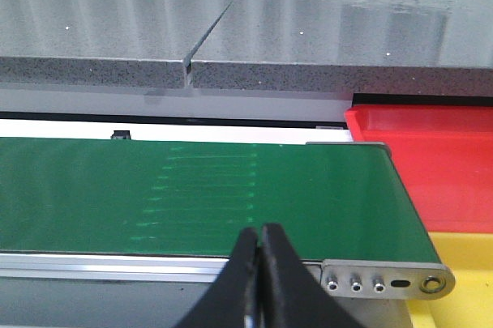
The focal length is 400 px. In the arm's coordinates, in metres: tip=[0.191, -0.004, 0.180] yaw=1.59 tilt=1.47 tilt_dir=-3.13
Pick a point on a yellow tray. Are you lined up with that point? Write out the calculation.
Yellow tray: pixel (476, 319)
Going straight down, the gripper lands: below the image
Offset right in the image ≈ 0.158 m
Offset up in the image ≈ 0.115 m
Image right, in the arm's axes = (cos(yaw), sin(yaw)) = (cos(1.59), sin(1.59)) = (-0.019, 1.000)
Image up, in the arm's axes = (-sin(yaw), cos(yaw)) = (-1.000, -0.019)
Move = offset right × image right + offset up × image up = 0.158 × (-0.019, 1.000) + 0.115 × (-1.000, -0.019) = (-0.118, 0.156) m
New position = tip + move = (0.191, -0.004) + (-0.118, 0.156) = (0.073, 0.152) m
Distance to move = √((-0.118)² + 0.156²) = 0.196 m
Lined up (within 0.02 m)? 0.196 ≥ 0.02, so no
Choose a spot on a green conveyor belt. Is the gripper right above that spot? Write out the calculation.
Green conveyor belt: pixel (76, 194)
Going straight down, the gripper lands: below the image
Offset right in the image ≈ -0.140 m
Offset up in the image ≈ 0.170 m
Image right, in the arm's axes = (cos(yaw), sin(yaw)) = (cos(1.59), sin(1.59)) = (-0.019, 1.000)
Image up, in the arm's axes = (-sin(yaw), cos(yaw)) = (-1.000, -0.019)
Move = offset right × image right + offset up × image up = -0.140 × (-0.019, 1.000) + 0.170 × (-1.000, -0.019) = (-0.167, -0.143) m
New position = tip + move = (0.191, -0.004) + (-0.167, -0.143) = (0.024, -0.147) m
Distance to move = √((-0.167)² + (-0.143)²) = 0.220 m
Lined up (within 0.02 m)? 0.220 ≥ 0.02, so no
